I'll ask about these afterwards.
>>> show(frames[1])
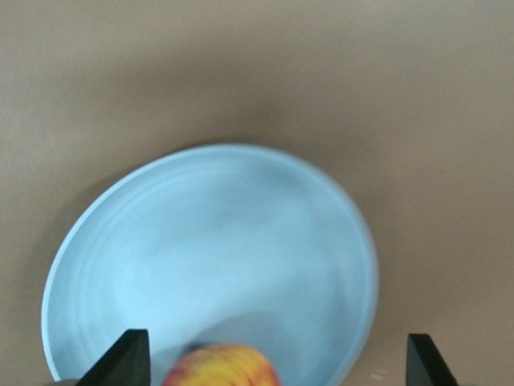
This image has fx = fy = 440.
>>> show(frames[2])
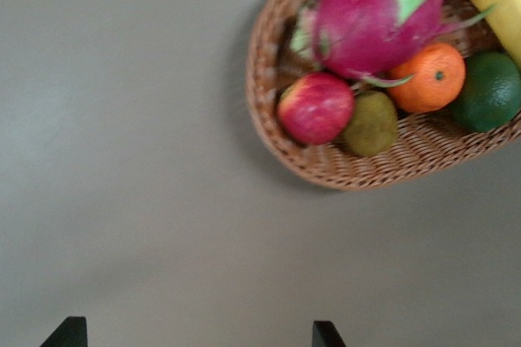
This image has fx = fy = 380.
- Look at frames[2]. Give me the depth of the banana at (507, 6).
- About 0.376 metres
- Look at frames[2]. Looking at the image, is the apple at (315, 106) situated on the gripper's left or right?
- Right
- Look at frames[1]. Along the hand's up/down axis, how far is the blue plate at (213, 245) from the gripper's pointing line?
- Up by 0.020 metres
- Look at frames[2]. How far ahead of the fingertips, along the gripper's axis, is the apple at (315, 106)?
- About 0.218 metres
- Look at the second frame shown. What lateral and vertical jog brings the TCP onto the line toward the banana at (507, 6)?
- Right by 0.290 metres; up by 0.232 metres
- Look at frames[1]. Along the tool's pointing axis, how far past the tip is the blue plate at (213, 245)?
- About 0.110 metres
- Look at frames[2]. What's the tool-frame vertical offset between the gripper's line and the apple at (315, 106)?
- Up by 0.131 metres
